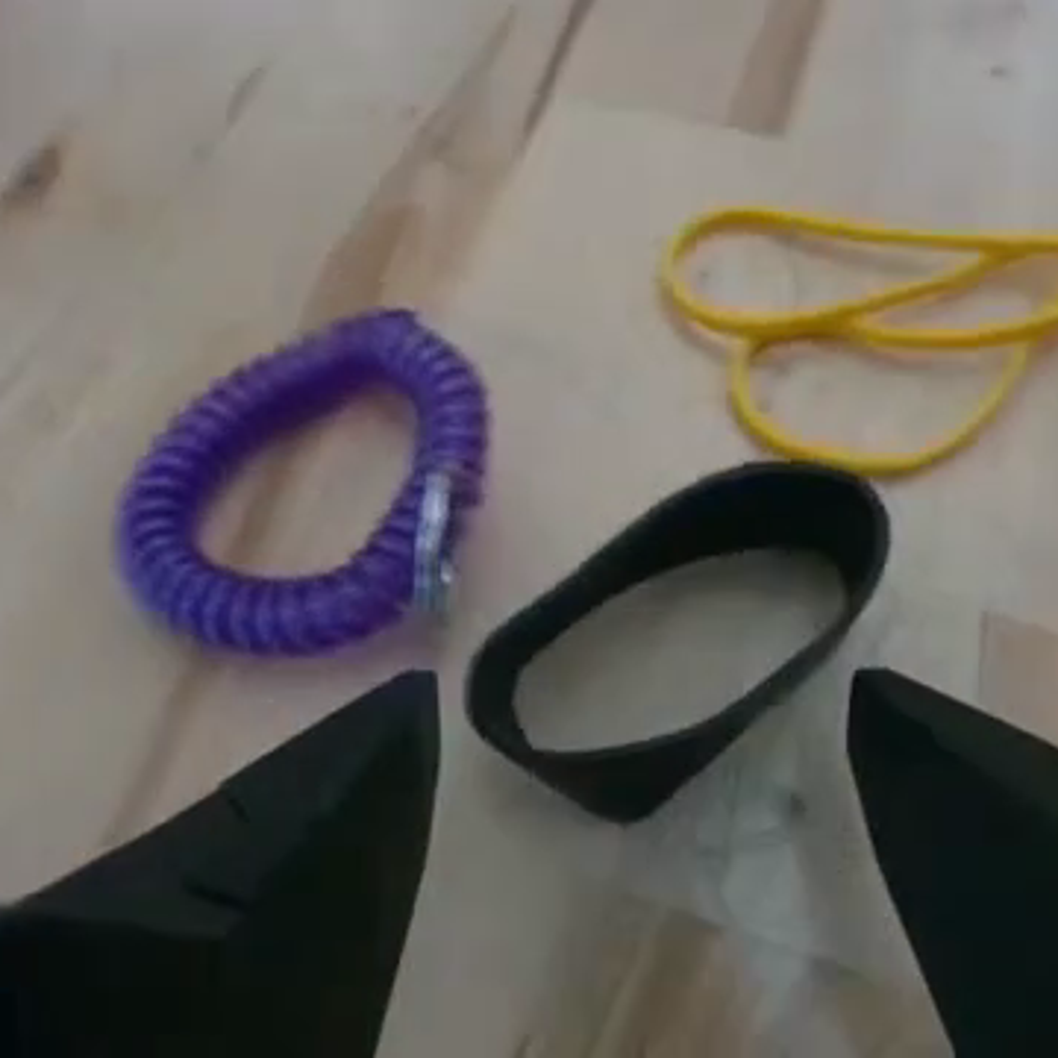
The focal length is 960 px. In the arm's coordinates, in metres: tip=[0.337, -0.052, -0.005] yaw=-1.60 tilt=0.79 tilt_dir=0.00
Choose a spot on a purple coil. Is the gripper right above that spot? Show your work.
Purple coil: at (265, 615)
Spot straight below the gripper: (645, 733)
Gap right in the picture: about -0.047 m
Gap up in the picture: about 0.013 m
Picture right, in the arm's axes = (cos(yaw), sin(yaw)) = (cos(-1.60), sin(-1.60)) = (-0.029, -1.000)
Picture up, in the arm's axes = (-sin(yaw), cos(yaw)) = (1.000, -0.029)
Move = gap right * picture right + gap up * picture up = -0.047 * (-0.029, -1.000) + 0.013 * (1.000, -0.029) = (0.014, 0.047) m
New position = tip + move = (0.337, -0.052) + (0.014, 0.047) = (0.351, -0.005) m
Distance to move = sqrt(0.014^2 + 0.047^2) = 0.049 m
Lined up (within 0.02 m)? 0.049 >= 0.02, so no
